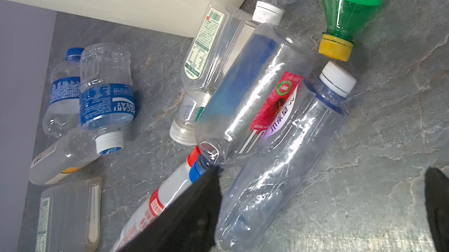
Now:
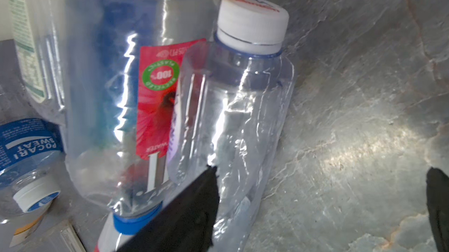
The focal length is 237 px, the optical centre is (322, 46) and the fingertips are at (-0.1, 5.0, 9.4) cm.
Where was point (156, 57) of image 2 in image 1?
[287, 78]
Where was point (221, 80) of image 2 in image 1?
[320, 100]
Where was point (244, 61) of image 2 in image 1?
[331, 95]
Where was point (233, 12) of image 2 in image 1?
[332, 69]
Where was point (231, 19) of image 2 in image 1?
[330, 71]
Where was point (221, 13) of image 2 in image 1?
[325, 67]
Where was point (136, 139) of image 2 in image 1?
[255, 117]
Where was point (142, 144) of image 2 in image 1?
[255, 121]
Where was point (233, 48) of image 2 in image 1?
[328, 86]
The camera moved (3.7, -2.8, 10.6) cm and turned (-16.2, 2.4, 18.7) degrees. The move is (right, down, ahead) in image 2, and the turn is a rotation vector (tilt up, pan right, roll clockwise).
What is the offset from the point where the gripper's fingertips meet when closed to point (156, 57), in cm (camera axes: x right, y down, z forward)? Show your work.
In image 1: (287, 78)
Lens distortion: small
Corrected for the turn = (287, 78) rotated by (16.2, -2.4, -18.7) degrees = (278, 23)
Disparity in x = 278 - 156 = 122 px
Pixels from centre = 278 - 322 = -44 px
Depth = (focal length · move right - pixels from centre · move ahead) / disparity = (237 · 3.7 - (-44) · 10.6) / 122 = (876.9 - (-466.4)) / 122 = 1343.3 / 122 = 11.0 cm
Right of the camera = (x - centre x) · depth / focal length = (156 - 322) · 11.0 / 237 = -7.7 cm
Down from the camera = (y - centre y) · depth / focal length = (57 - 46) · 11.0 / 237 = 0.5 cm
From the fingertips = (right, down, depth) - fingertips = (-7.7, 0.5, 11.0) - (-0.1, 5.0, 9.4) = (-7.6, -4.5, 1.6) cm
Would the fingertips close on that exact spot? no
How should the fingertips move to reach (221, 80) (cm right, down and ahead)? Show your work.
In image 1: (320, 100)
Lens distortion: small
Corrected for the turn = (320, 100) rotated by (16.2, -2.4, -18.7) degrees = (317, 33)
Disparity in x = 317 - 221 = 96 px
Pixels from centre = 317 - 322 = -5 px
Depth = (focal length · move right - pixels from centre · move ahead) / disparity = (237 · 3.7 - (-5) · 10.6) / 96 = (876.9 - (-53)) / 96 = 929.9 / 96 = 9.7 cm
Right of the camera = (x - centre x) · depth / focal length = (221 - 322) · 9.7 / 237 = -4.1 cm
Down from the camera = (y - centre y) · depth / focal length = (80 - 46) · 9.7 / 237 = 1.4 cm
From the fingertips = (right, down, depth) - fingertips = (-4.1, 1.4, 9.7) - (-0.1, 5.0, 9.4) = (-4.0, -3.6, 0.3) cm
Would the fingertips close on that exact spot? no
